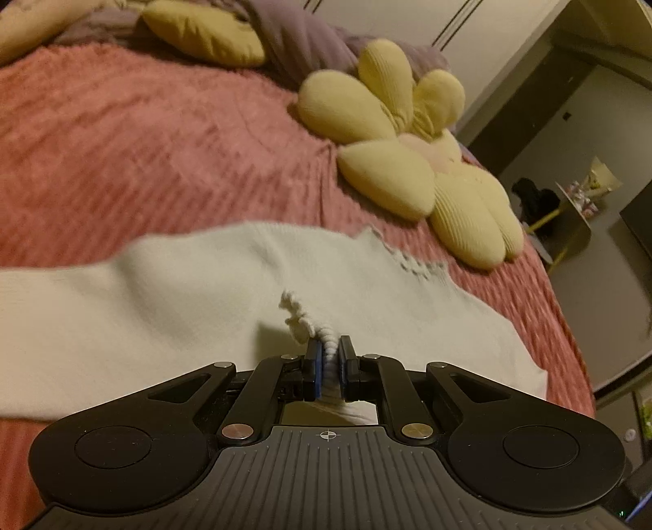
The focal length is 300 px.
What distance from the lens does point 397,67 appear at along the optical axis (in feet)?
1.500

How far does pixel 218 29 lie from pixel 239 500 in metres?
0.616

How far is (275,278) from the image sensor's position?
22.9 centimetres

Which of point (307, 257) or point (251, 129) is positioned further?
point (251, 129)

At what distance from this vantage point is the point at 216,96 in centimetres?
38.1

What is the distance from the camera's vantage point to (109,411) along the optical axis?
5.7cm

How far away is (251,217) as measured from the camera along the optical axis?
272mm

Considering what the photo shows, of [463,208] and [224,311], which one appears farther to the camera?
[463,208]

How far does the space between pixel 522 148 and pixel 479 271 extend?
114.63 inches

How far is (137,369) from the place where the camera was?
13.9cm

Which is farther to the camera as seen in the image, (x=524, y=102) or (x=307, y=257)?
(x=524, y=102)

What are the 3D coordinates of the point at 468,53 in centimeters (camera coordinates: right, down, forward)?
(87.8, -134.8, 139.9)

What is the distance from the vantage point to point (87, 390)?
0.375 feet

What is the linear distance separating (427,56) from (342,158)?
1.334 feet

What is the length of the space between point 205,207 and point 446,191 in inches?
13.47

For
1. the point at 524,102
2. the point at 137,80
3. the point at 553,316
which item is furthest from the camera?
the point at 524,102

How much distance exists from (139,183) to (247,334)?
169 millimetres

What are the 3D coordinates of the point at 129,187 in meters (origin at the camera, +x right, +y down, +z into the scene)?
(-0.171, -0.071, 0.217)

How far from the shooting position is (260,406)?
0.070m

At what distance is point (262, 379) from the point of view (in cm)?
8.5

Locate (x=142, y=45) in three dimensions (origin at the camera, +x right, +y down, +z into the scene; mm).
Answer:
(-350, -424, 379)

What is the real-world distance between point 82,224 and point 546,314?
69.0 cm

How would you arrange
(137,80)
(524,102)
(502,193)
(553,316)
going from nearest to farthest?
(137,80)
(553,316)
(502,193)
(524,102)
